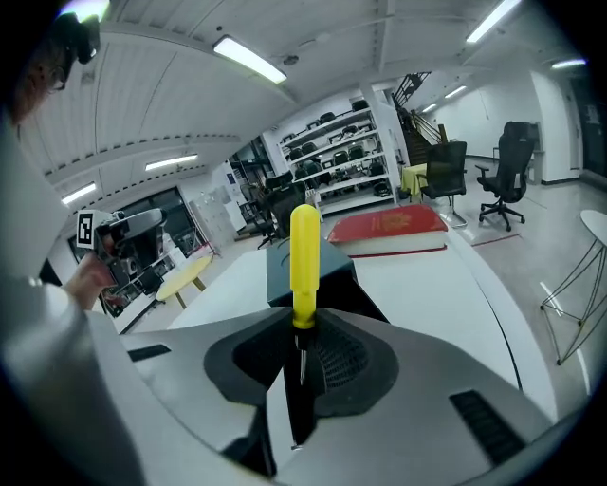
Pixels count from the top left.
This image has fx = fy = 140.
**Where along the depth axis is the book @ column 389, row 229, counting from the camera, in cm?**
Roughly 30.6 cm

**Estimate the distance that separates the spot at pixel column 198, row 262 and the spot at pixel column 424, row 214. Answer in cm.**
Roughly 162.2 cm

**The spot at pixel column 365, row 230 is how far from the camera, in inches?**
Roughly 13.5 in

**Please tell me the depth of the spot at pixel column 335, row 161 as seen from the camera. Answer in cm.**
Roughly 265.9 cm

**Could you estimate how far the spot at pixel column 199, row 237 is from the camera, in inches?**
Roughly 165.3 in

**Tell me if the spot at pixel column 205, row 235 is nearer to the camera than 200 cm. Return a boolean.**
False

